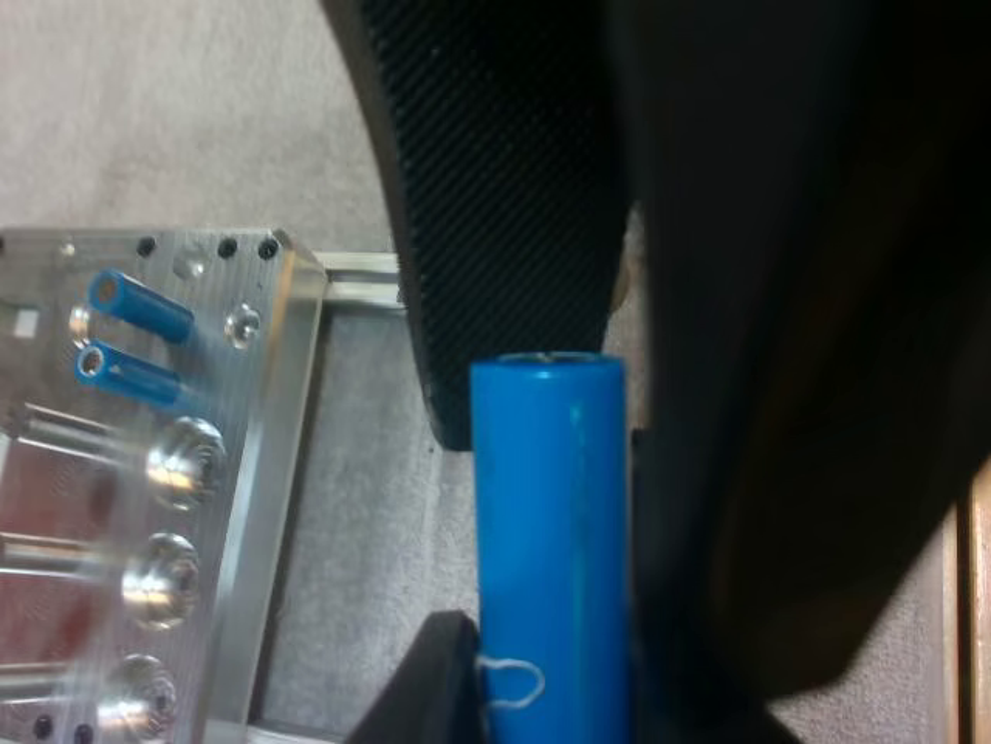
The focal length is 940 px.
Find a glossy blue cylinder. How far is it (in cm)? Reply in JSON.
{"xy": [104, 368], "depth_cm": 39.1}
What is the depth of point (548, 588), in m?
0.083
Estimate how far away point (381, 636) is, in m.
0.437
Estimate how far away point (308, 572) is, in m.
0.456
